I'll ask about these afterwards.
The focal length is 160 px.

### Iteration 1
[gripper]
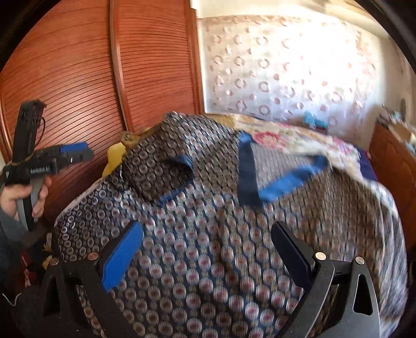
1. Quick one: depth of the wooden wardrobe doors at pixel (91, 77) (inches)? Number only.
19.2
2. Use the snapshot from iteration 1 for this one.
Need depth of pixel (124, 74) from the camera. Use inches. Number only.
23.7
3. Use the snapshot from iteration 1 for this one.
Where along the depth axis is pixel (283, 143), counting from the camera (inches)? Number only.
31.5

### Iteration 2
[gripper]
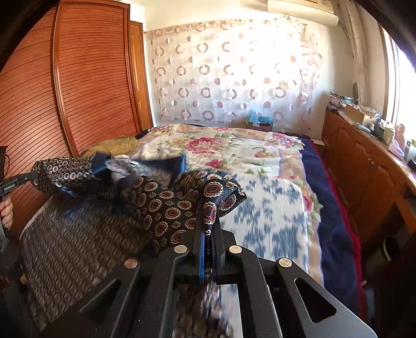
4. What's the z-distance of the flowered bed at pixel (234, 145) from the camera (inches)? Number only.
42.3
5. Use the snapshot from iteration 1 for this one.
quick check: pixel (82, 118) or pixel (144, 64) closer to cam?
pixel (82, 118)
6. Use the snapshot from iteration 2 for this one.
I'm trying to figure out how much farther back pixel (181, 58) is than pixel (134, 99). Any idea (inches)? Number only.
17.4
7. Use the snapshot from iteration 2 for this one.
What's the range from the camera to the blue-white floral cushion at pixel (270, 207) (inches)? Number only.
10.4
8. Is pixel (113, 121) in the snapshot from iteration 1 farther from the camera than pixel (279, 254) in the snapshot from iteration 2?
yes
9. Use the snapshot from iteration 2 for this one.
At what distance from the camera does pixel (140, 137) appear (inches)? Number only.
50.6
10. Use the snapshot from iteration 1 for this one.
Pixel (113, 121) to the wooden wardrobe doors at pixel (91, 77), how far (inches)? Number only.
10.5
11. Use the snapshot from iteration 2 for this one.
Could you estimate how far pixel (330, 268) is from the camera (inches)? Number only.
14.0
